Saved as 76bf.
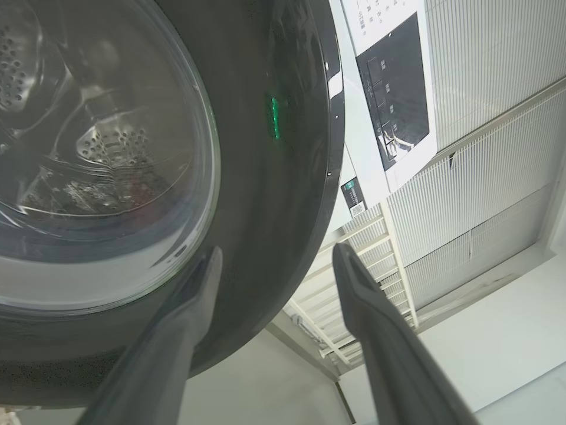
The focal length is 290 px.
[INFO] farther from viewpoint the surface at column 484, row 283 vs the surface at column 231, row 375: The surface at column 484, row 283
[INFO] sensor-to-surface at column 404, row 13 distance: 0.9 feet
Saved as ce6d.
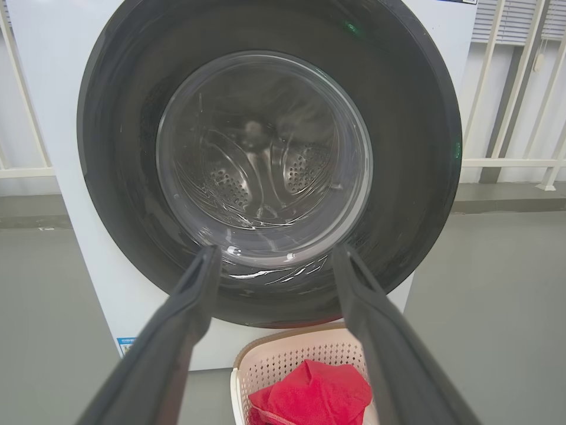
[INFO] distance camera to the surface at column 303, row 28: 1.2 feet
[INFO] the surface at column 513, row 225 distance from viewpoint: 4.8 feet
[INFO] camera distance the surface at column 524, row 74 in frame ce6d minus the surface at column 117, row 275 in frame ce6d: 2.7 feet
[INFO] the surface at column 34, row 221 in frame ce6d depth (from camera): 3.6 feet
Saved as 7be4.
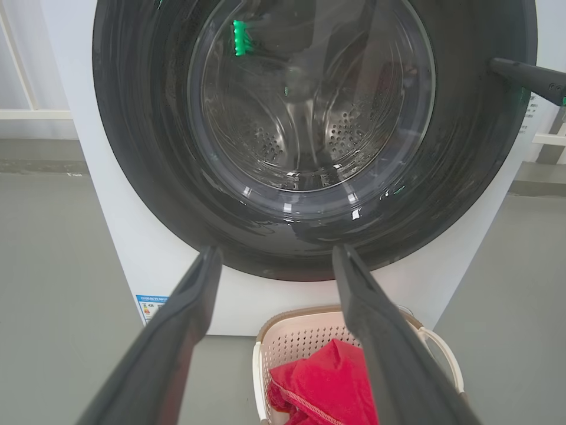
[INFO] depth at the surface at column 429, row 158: 1.3 feet
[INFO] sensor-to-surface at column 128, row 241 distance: 1.5 feet
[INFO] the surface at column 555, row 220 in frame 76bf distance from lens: 7.1 feet
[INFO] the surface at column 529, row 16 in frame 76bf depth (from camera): 4.2 feet
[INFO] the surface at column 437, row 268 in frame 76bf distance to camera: 7.4 feet
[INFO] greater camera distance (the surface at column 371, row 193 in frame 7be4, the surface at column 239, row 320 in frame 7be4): The surface at column 239, row 320 in frame 7be4
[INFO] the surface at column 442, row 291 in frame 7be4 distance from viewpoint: 1.6 feet
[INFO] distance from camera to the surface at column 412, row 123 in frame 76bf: 1.1 feet
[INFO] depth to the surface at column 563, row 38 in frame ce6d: 4.1 feet
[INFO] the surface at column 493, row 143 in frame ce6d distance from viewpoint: 4.7 feet
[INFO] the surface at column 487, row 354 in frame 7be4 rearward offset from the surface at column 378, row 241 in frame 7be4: 0.6 feet
